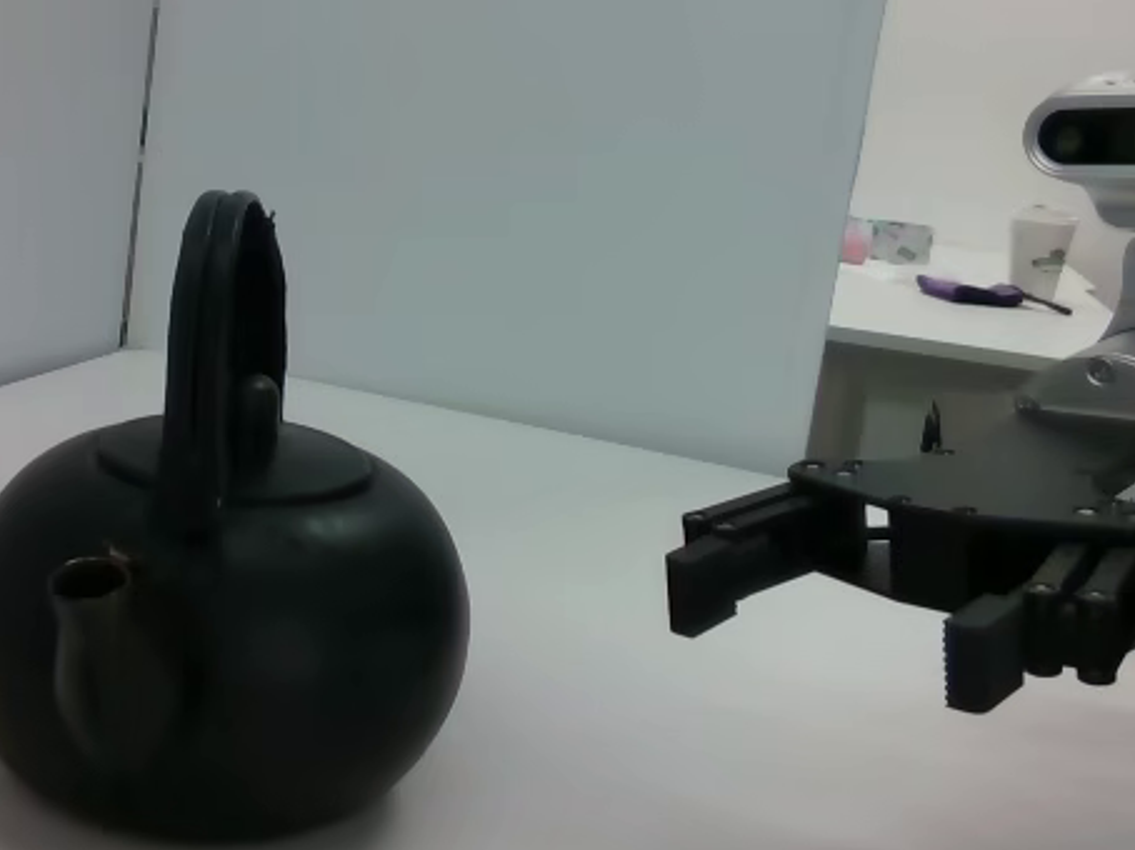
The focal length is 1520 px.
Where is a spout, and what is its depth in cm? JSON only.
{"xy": [113, 676], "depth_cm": 31.7}
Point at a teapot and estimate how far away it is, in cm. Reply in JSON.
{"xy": [213, 601], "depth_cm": 35.0}
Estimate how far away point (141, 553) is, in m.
0.36
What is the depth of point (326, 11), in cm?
85.6
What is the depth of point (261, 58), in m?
0.87
